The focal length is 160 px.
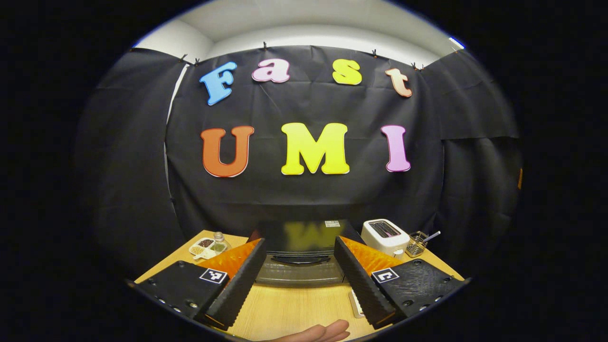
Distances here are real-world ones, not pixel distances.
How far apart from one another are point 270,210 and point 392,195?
2.096 feet

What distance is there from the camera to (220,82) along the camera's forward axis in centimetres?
66.8

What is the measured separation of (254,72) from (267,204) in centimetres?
86.7

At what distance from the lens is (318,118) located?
72.8 centimetres

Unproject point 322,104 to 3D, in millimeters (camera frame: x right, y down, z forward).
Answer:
(107, -423, 721)

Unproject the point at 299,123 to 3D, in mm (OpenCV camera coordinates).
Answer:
(-15, -294, 724)

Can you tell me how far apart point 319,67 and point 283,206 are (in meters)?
0.943

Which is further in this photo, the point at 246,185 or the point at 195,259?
the point at 246,185

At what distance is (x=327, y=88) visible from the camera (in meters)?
0.712

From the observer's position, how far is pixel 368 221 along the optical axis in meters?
0.526

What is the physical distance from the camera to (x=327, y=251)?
1.012 ft

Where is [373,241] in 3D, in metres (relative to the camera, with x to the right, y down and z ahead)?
(0.224, 0.237, 0.394)

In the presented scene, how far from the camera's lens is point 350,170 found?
726mm

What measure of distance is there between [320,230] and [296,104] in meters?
0.679

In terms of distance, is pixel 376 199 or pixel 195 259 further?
pixel 376 199

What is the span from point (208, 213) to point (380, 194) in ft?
3.124

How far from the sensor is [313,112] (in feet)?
2.376

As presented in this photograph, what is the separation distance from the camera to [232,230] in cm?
73.4

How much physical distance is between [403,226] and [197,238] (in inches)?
43.91

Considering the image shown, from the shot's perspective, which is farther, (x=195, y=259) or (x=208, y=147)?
(x=208, y=147)

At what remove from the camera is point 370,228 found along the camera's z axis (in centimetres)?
46.1
